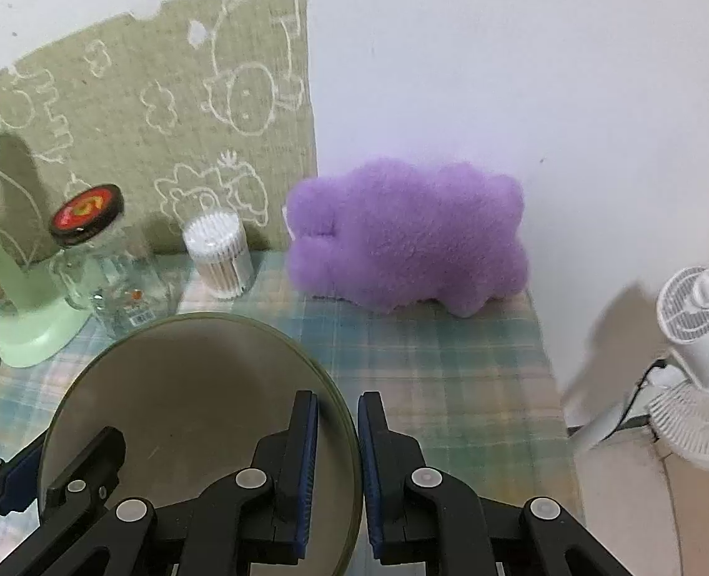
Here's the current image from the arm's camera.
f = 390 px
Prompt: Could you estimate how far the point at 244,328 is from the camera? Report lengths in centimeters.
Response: Estimated at 13.4 cm.

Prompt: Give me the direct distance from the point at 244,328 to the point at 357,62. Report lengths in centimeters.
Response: Around 25.6 cm, point to point.

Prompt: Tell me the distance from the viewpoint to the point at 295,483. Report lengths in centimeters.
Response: Approximately 7.4 cm.

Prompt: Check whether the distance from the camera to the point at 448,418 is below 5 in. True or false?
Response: False.

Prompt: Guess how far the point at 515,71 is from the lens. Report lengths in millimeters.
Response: 278 mm, roughly.

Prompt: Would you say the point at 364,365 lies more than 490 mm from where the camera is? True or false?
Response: False.

